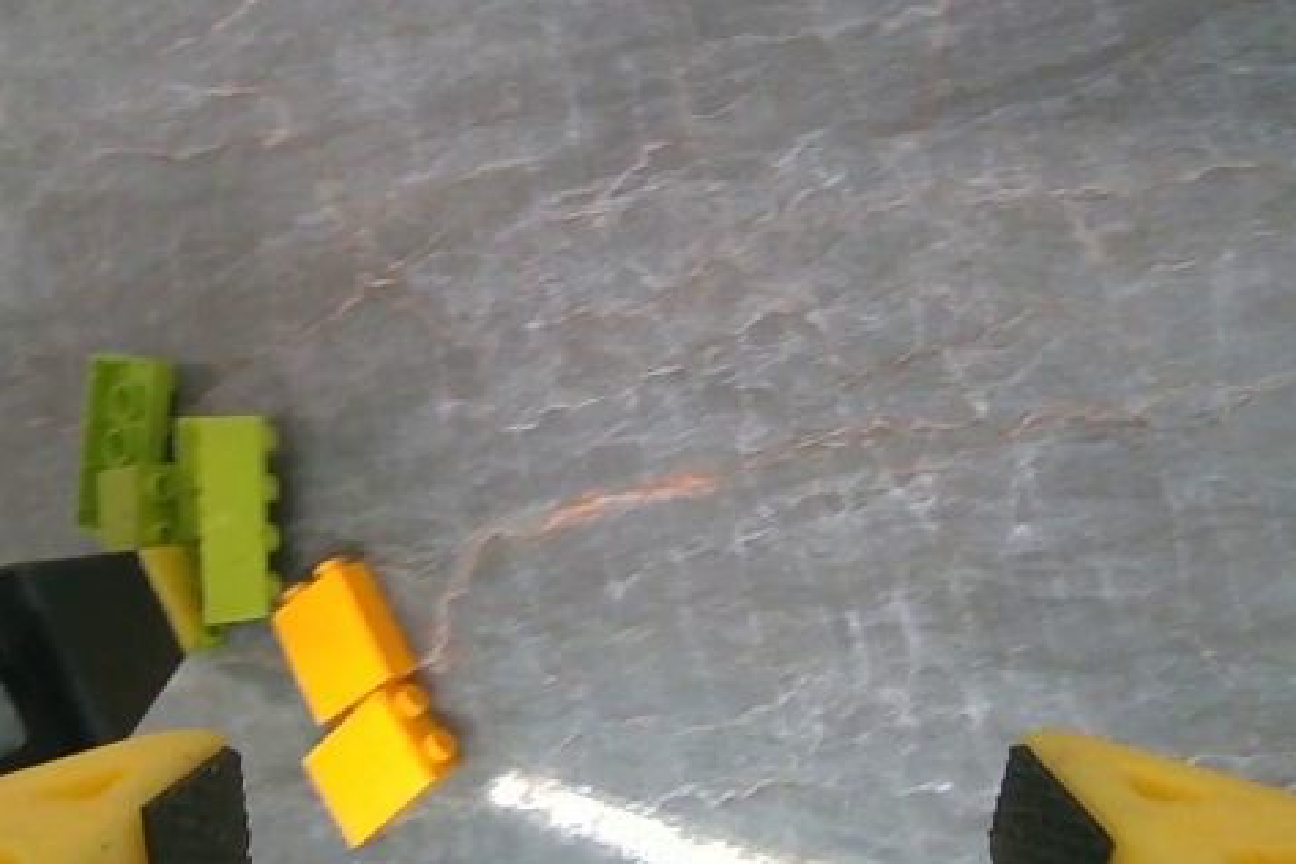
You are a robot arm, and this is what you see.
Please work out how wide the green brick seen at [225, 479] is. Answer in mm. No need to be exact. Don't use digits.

Thirty millimetres.

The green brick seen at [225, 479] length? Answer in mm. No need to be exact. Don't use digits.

Sixty-five millimetres.

